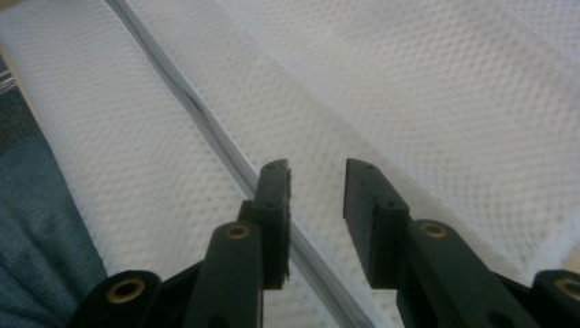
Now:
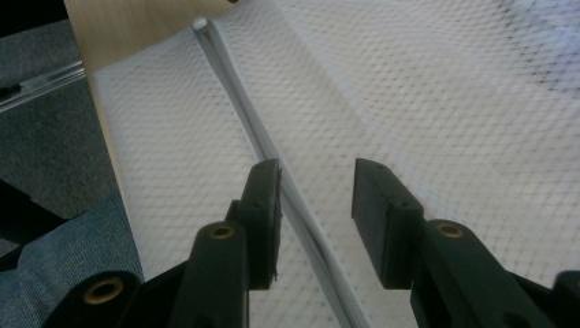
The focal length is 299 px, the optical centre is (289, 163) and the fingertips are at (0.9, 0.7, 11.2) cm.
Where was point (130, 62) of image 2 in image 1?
[27, 7]
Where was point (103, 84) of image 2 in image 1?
[4, 32]
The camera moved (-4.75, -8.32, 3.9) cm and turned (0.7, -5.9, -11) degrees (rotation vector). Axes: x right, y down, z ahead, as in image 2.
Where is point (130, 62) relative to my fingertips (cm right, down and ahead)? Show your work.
Same point in image 1: (27, 7)
Lens distortion: small
With the camera's turn undone = (27, 7) rotated by (-0.7, 5.9, 11) degrees = (109, -18)
Disparity in y = -18 - 62 = -80 px
Pixels from centre = -18 - 163 = -181 px
Depth = (focal length * move down - pixels from centre * move ahead) / disparity = (299 * (-8.32) - (-181) * 3.9) / (-80) = (-2487.68 - (-705.9)) / (-80) = -1781.78 / (-80) = 22.3 cm
Right of the camera = (x - centre x) * depth / focal length = (130 - 289) * 22.3 / 299 = -11.9 cm
Down from the camera = (y - centre y) * depth / focal length = (62 - 163) * 22.3 / 299 = -7.5 cm
Offset = (right, down, depth) - fingertips = (-11.9, -7.5, 22.3) - (0.9, 0.7, 11.2) = (-12.8, -8.2, 11.1) cm
Between the fingers? no
